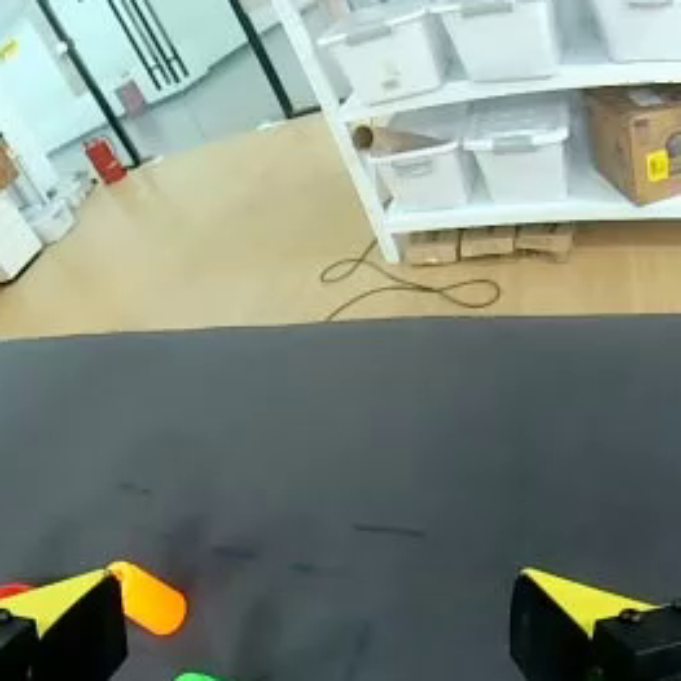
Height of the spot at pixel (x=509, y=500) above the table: 0mm.
